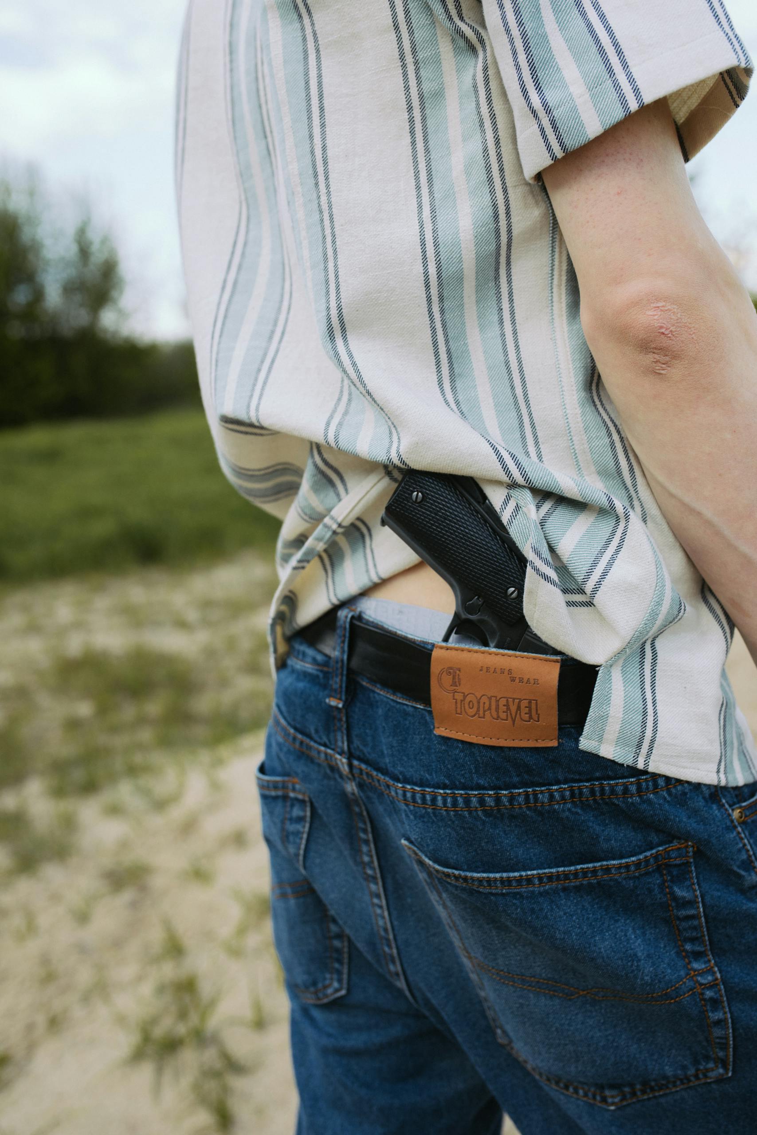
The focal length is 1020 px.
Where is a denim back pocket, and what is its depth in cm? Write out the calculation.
Location: (594, 972)
Endpoints: (403, 844), (730, 1058)
Size in the image = √((730 - 403)² + (1058 - 844)²) = 391 px
True size ≈ 21.1 cm
Depth = focal length · true size / size in the image = 1020 · 21.1 / 391 = 55.0 cm
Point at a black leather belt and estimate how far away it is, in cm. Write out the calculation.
Location: (415, 664)
Endpoints: (297, 632), (590, 700)
Size in the image = √((590 - 297)² + (700 - 632)²) = 301 px
True size ≈ 17.0 cm
Depth = focal length · true size / size in the image = 1020 · 17.0 / 301 = 57.6 cm
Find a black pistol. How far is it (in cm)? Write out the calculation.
Location: (465, 556)
Endpoints: (411, 470), (529, 651)
Size in the image = √((529 - 411)² + (651 - 470)²) = 216 px
True size ≈ 12.0 cm
Depth = focal length · true size / size in the image = 1020 · 12.0 / 216 = 56.7 cm
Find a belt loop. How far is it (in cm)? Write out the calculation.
Location: (341, 656)
Endpoints: (336, 706), (344, 604)
Size in the image = √((344 - 336)² + (706 - 604)²) = 102 px
True size ≈ 6.1 cm
Depth = focal length · true size / size in the image = 1020 · 6.1 / 102 = 61.0 cm
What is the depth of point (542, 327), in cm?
54.8
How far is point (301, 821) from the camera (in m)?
0.67
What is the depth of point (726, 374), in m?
0.51
